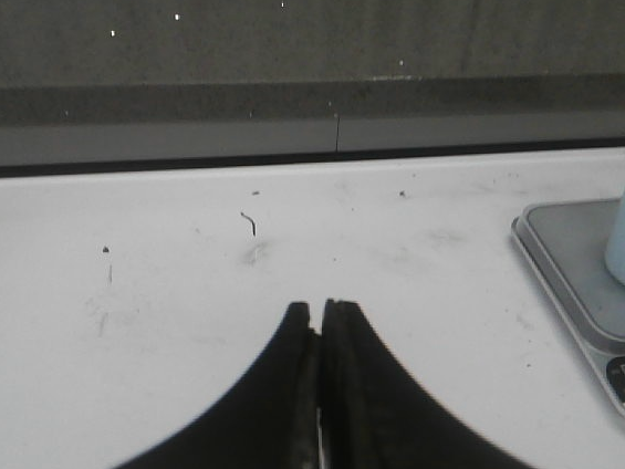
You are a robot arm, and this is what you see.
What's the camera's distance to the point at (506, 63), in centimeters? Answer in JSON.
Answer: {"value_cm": 54.5}
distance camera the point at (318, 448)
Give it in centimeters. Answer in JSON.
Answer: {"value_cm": 7.6}
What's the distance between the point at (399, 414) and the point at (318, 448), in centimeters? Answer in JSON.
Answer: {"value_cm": 1.2}
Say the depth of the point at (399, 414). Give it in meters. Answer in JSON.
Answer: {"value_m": 0.075}
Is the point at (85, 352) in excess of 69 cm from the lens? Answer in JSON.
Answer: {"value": false}
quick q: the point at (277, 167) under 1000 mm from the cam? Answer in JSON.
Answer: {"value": true}
